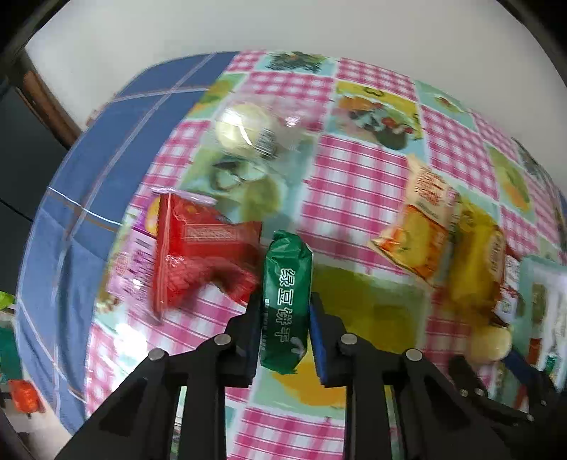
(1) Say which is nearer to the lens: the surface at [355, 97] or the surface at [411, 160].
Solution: surface at [411, 160]
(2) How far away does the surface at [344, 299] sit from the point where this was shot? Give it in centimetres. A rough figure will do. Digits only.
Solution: 15
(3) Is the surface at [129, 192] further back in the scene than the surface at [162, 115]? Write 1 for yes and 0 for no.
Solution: 0
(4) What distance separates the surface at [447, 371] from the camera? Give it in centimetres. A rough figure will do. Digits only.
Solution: 12
